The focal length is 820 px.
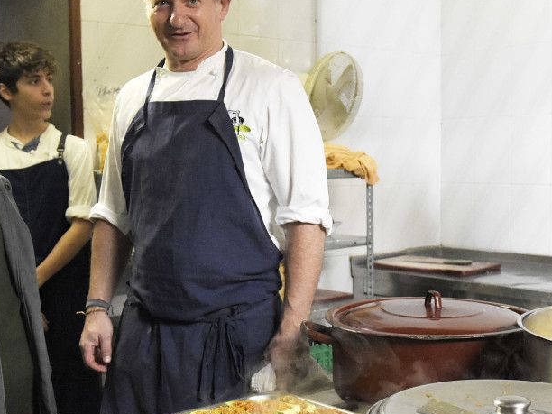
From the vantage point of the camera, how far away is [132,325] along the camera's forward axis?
2.08 meters

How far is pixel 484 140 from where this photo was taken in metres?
4.44

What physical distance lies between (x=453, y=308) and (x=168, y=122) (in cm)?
95

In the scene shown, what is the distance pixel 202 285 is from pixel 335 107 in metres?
1.89

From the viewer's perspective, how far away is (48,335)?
324 centimetres

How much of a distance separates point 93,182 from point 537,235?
2235mm

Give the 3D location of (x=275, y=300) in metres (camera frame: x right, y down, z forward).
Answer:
(0.00, 0.24, 2.11)

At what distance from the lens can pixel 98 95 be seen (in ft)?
11.5

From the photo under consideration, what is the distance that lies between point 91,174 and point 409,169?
1957 mm

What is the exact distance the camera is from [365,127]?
14.3 feet

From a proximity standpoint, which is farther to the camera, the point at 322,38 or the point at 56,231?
the point at 322,38

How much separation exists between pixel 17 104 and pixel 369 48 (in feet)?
6.48

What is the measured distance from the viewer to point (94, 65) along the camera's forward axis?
11.4 ft

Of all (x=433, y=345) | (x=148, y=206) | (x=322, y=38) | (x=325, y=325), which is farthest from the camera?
(x=322, y=38)

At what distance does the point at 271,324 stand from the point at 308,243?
0.22 metres

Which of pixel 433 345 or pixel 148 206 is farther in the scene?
pixel 148 206

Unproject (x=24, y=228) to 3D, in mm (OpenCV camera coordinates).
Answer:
(-600, 52, 1944)

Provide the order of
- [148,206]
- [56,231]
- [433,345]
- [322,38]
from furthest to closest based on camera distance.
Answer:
[322,38] > [56,231] > [148,206] > [433,345]

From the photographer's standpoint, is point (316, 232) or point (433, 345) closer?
point (433, 345)

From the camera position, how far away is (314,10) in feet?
13.5

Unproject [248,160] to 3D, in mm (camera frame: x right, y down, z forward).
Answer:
(-70, -118, 2089)

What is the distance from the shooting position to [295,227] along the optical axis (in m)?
2.09

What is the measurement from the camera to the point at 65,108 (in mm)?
3512
